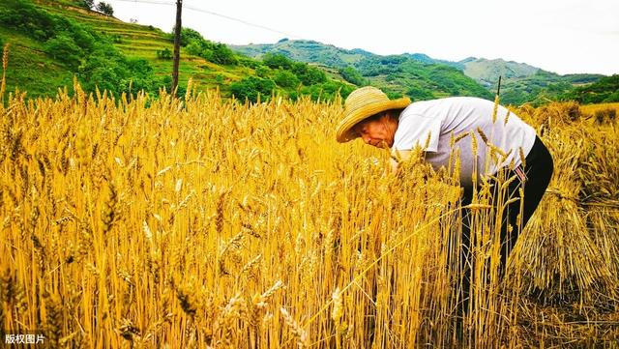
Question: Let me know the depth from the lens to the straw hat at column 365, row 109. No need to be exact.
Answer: About 6 feet.

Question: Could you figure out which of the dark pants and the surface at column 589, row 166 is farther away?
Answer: The surface at column 589, row 166 is the more distant one.

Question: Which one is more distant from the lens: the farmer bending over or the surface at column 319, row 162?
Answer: I think the surface at column 319, row 162.

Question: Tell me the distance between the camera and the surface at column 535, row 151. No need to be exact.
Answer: 6 feet or so.

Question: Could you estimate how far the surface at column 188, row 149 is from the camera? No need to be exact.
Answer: That's 7 feet.

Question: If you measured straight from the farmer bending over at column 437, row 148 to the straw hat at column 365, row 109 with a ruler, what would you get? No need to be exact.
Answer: approx 1 foot

